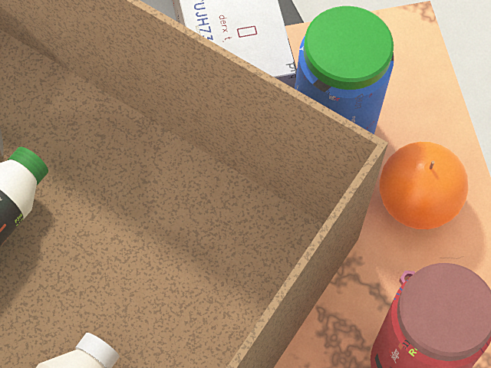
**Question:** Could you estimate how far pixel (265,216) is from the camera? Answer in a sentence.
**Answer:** The camera is 87.1 centimeters from pixel (265,216).

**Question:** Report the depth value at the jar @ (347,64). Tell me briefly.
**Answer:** About 77.8 centimeters.

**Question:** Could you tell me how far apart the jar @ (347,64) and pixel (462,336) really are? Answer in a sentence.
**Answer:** It comes to 21.2 centimeters.

